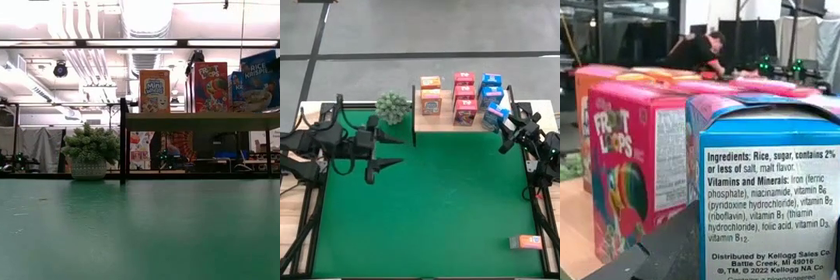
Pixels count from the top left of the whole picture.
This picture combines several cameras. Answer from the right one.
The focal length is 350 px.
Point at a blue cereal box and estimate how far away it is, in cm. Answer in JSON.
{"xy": [773, 237], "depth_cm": 8.7}
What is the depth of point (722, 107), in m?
0.091
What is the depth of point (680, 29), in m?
4.772
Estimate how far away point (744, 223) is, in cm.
8.5
